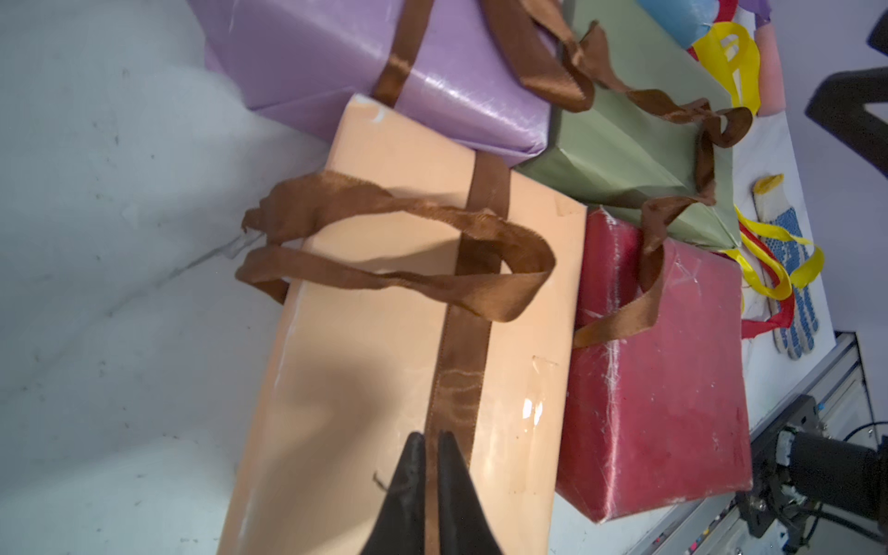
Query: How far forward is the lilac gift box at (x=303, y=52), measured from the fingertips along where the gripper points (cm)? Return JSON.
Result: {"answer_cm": 7.0}
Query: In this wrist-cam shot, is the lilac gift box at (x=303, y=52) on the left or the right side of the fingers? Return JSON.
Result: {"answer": "left"}
